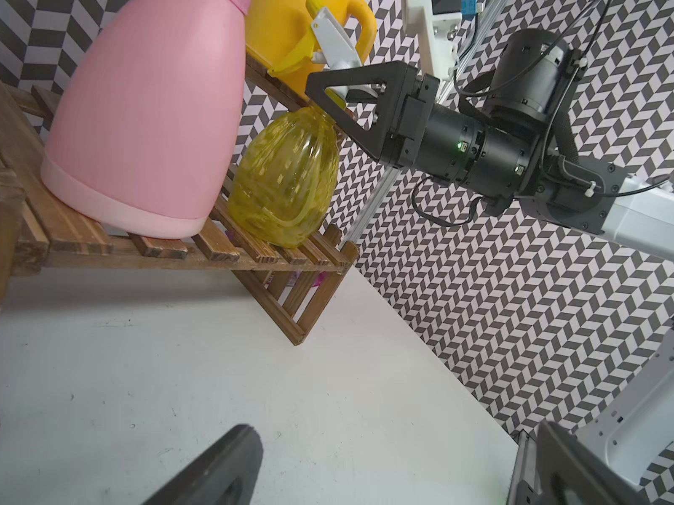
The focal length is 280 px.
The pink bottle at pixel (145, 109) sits 17 centimetres from the camera.
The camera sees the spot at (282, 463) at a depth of 27 centimetres.
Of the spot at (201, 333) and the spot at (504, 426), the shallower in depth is the spot at (201, 333).
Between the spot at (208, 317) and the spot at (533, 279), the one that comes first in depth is the spot at (208, 317).
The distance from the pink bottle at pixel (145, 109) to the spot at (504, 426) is 82 centimetres.
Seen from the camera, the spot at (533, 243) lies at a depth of 63 centimetres.
